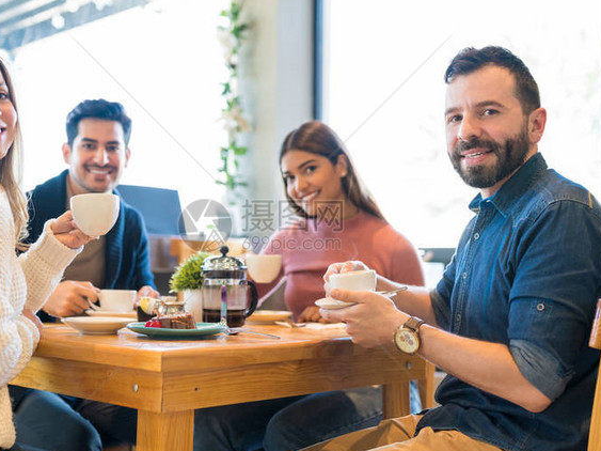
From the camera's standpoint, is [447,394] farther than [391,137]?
No

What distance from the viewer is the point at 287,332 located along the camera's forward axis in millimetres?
1638

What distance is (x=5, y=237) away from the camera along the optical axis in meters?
1.22

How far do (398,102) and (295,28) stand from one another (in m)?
0.74

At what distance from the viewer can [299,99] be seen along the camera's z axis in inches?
167

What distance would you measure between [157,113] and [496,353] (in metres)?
3.02

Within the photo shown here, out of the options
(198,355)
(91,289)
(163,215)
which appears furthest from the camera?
(163,215)

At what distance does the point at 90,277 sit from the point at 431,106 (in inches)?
80.5

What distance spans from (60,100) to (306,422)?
233 cm

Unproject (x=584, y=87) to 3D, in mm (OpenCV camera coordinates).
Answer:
(1155, -563, 3231)

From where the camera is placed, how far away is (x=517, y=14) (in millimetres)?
3503

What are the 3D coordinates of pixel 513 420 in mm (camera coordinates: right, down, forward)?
(349, 319, 1291)

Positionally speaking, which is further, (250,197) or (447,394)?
(250,197)

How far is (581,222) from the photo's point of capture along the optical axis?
4.14 ft

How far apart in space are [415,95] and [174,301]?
2.50 m

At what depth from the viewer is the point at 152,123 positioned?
3.95 meters

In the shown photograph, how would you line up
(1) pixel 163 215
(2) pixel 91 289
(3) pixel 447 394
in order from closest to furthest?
(3) pixel 447 394, (2) pixel 91 289, (1) pixel 163 215

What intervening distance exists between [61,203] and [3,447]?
130 cm

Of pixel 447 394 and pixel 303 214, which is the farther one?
pixel 303 214

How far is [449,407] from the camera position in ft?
4.61

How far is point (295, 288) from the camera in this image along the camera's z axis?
2424mm

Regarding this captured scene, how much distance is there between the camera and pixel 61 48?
3.61 m

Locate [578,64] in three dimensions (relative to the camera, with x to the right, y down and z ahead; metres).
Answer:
(1.14, -0.66, 3.25)
